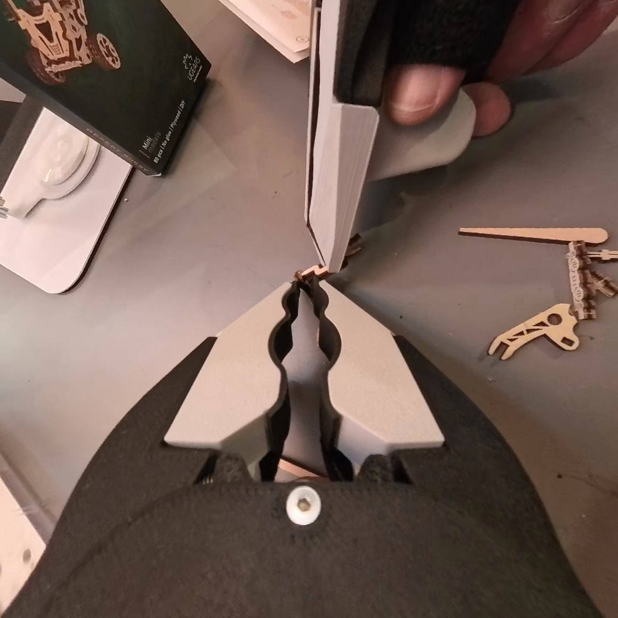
Q: Which is further into the scene, the white stand at (52, 216) or the dark box at (91, 72)?
a. the white stand
b. the dark box
A: a
Q: Who's closer to the camera, point (469, 29) or the long tapered stick at (535, 237)?
a. the long tapered stick at (535, 237)
b. point (469, 29)
A: b
Q: Is the camera more than 30 mm away from point (439, 11)?
a. No
b. Yes
A: b
